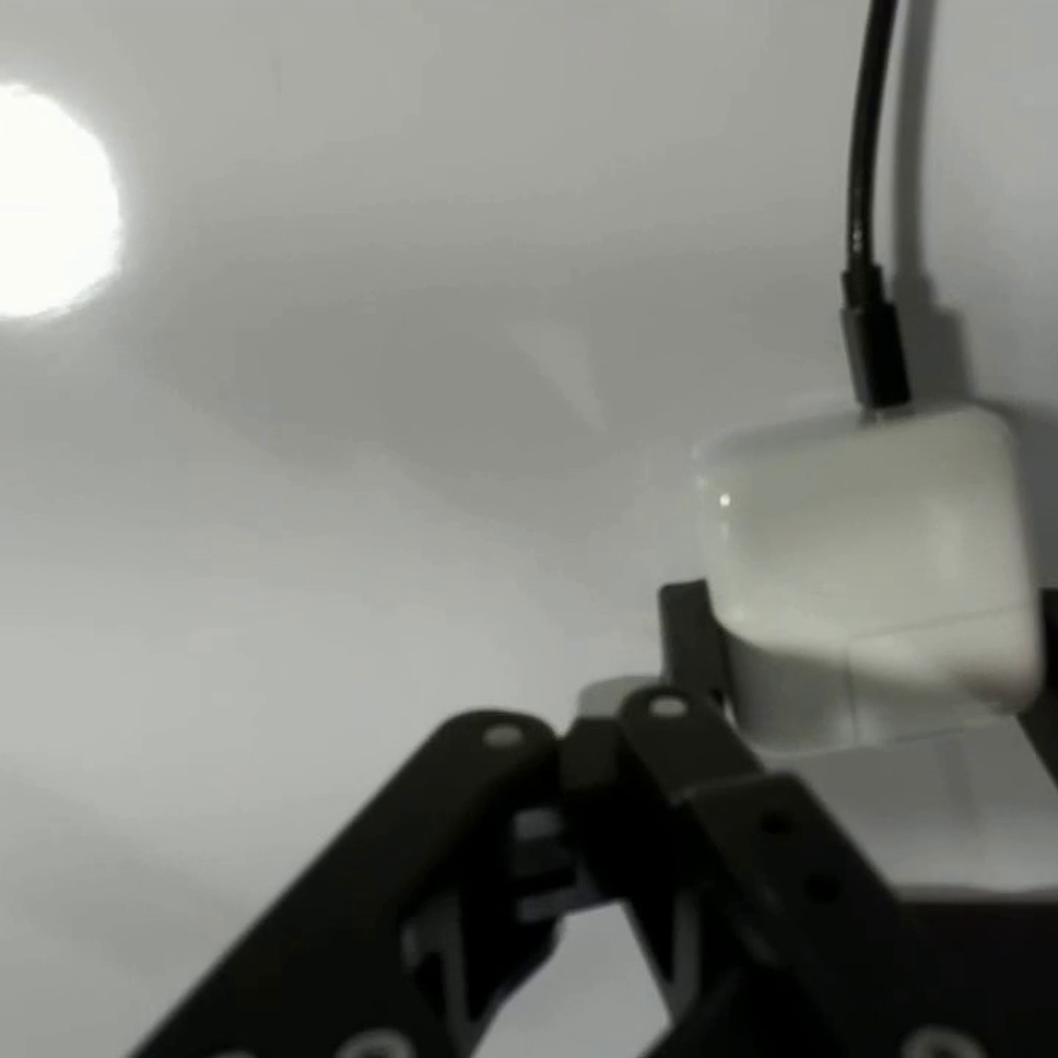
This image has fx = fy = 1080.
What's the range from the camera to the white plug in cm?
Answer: 15.1 cm.
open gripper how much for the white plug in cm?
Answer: 4.5 cm.
